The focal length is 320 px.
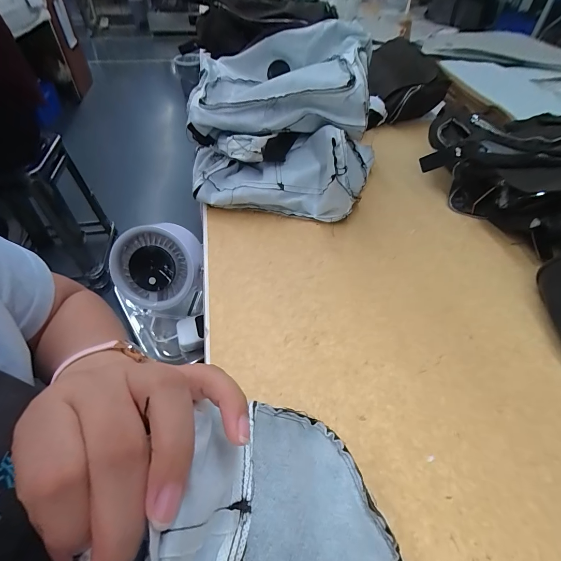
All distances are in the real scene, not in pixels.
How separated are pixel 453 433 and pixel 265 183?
0.372 m

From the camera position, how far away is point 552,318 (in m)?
0.371

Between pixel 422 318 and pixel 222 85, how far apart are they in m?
0.473

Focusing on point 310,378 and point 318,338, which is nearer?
point 310,378

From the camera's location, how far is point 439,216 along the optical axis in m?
0.517

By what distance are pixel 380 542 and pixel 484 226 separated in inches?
18.37

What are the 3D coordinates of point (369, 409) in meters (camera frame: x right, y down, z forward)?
(0.083, 0.120, 0.297)

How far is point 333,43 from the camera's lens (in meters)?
0.535

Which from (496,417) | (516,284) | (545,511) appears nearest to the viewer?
(545,511)

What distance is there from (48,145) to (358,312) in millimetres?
1347

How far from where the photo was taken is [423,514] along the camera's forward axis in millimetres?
243

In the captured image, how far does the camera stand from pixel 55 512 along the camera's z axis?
10.0cm

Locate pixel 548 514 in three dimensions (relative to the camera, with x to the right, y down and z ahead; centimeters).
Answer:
(20.9, 18.3, 24.8)

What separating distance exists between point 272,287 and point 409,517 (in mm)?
258

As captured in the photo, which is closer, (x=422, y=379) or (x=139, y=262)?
(x=422, y=379)

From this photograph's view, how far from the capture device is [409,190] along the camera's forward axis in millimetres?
584

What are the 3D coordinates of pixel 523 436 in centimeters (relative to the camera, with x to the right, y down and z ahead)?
(22.0, 14.1, 28.8)

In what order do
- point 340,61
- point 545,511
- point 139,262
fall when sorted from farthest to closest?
point 139,262, point 340,61, point 545,511

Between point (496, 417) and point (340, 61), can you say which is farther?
point (340, 61)

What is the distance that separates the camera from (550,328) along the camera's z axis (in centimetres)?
36.5

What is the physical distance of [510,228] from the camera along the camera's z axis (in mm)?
463

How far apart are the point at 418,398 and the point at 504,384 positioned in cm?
9.4

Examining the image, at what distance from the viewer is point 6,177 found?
103.0 centimetres
